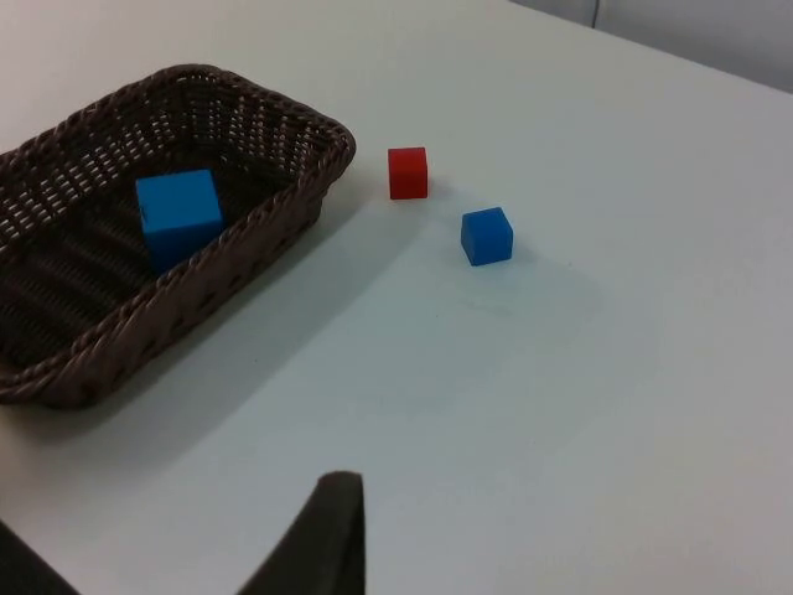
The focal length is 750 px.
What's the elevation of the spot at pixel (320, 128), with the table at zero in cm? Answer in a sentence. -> It's 6.4 cm up.
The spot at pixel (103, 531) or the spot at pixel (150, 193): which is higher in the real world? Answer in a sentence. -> It's the spot at pixel (150, 193).
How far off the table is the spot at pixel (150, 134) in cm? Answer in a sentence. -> Its height is 3.2 cm.
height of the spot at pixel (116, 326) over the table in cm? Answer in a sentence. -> It's 6.4 cm up.
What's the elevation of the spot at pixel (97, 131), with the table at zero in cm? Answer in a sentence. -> Its height is 5.3 cm.
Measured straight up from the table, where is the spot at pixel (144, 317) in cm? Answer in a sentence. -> It's 6.0 cm up.
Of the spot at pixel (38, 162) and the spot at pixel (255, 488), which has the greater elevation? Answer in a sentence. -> It's the spot at pixel (38, 162).
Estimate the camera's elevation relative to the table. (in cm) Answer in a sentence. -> The camera is at 37.9 cm.
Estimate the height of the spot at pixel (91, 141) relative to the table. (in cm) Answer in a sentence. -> It's 4.9 cm up.
